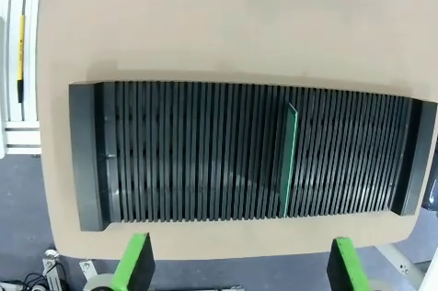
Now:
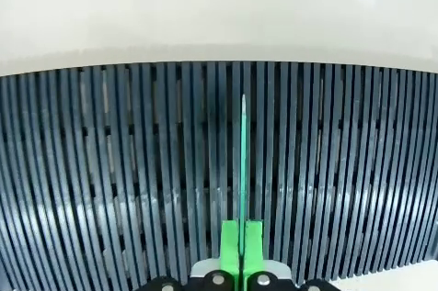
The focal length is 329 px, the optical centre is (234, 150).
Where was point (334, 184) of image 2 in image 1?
[328, 156]
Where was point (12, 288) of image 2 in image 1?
[121, 220]
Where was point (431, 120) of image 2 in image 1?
[387, 122]
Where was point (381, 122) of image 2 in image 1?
[356, 123]
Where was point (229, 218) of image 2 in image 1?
[271, 171]
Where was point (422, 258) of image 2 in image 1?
[381, 208]
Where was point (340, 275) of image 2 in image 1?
[330, 214]
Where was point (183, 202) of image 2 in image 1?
[247, 161]
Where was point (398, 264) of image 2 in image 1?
[365, 210]
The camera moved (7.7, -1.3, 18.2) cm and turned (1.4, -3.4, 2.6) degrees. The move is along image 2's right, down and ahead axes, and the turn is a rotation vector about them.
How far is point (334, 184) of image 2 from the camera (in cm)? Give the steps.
In image 1: (328, 156)
Lens distortion: small
Without the rotation = (328, 156) rotated by (-1.4, 3.4, -2.6) degrees = (350, 159)
Disparity in y = 159 - 184 = -25 px
Pixels from centre = 159 - 150 = 9 px
Depth = (focal length * move down - pixels from centre * move ahead) / disparity = (329 * (-1.3) - 9 * 18.2) / (-25) = (-427.7 - 163.8) / (-25) = -591.5 / (-25) = 23.7 cm
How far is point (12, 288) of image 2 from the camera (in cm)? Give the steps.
In image 1: (121, 220)
Lens distortion: too large to triangulate
Depth ~ 22.2 cm
